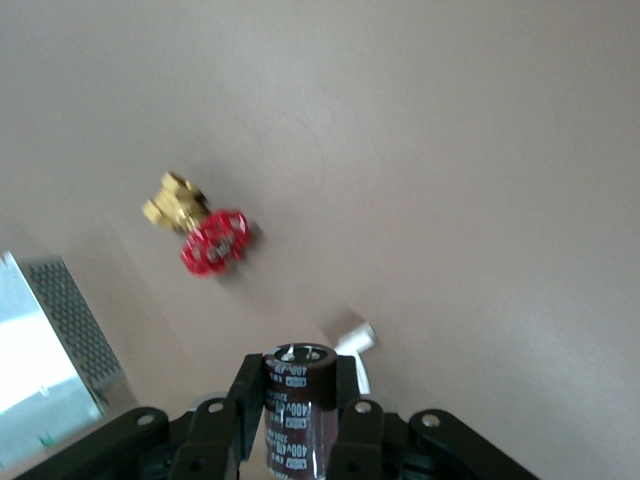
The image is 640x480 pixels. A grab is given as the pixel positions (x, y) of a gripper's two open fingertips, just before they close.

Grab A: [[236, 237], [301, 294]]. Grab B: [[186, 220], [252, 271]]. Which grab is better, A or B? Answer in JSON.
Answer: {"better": "B", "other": "finger_hits_object"}

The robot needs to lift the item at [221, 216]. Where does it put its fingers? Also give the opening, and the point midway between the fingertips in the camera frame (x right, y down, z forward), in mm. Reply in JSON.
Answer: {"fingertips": [[191, 210], [254, 273]], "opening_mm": 63, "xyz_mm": [-70, -2, 269]}

